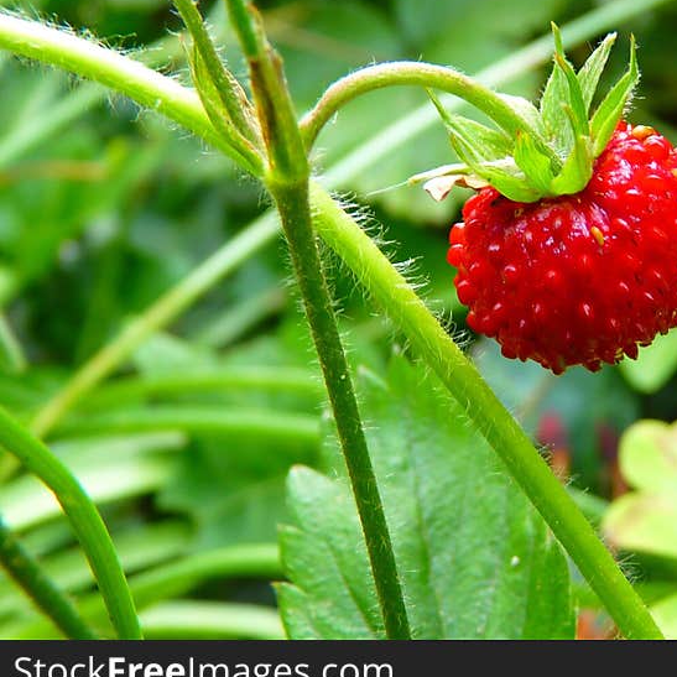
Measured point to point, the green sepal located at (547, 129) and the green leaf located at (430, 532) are 2.6 centimeters apart.
